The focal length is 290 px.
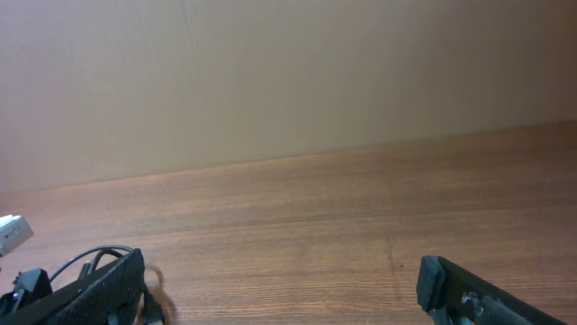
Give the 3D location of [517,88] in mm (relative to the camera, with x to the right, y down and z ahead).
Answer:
(453, -142, 566)

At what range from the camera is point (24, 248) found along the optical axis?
491 mm

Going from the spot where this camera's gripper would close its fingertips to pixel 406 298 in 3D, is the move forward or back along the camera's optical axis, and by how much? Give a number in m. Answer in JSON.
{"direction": "forward", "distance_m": 0.192}

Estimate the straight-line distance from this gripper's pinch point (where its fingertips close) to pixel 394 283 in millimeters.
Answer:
256

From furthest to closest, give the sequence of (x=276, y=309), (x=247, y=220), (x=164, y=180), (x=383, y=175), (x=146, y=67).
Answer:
(x=164, y=180), (x=146, y=67), (x=383, y=175), (x=247, y=220), (x=276, y=309)

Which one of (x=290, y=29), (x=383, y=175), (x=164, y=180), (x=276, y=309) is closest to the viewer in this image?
(x=276, y=309)

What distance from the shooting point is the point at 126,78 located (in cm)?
59.9

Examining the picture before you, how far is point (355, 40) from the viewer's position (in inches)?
21.41

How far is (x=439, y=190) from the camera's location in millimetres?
441

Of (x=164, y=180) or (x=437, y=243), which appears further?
(x=164, y=180)

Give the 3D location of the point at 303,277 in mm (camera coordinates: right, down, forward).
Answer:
(20, 132, 333)

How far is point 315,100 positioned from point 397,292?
400 millimetres

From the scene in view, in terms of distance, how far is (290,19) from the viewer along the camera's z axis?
1.752 feet

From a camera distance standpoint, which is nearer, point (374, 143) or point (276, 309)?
point (276, 309)

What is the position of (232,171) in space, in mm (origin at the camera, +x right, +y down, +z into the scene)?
(-115, 22, 628)

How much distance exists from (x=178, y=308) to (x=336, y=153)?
1.378 ft

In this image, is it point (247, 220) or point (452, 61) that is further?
point (452, 61)

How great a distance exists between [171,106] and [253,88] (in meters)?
0.183

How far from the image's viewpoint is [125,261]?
85 millimetres

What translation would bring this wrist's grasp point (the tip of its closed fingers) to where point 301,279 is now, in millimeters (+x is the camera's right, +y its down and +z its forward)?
(18, 99, 236)

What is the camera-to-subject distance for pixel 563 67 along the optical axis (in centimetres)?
54.6

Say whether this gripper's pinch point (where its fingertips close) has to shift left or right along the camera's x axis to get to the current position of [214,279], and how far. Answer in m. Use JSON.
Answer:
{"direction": "left", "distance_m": 0.087}

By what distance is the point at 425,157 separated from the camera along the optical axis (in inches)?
21.41

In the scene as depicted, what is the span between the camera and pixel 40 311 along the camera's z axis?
0.059 meters

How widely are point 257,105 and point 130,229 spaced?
1.082ft

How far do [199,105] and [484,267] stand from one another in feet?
1.800

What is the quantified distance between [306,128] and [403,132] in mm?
206
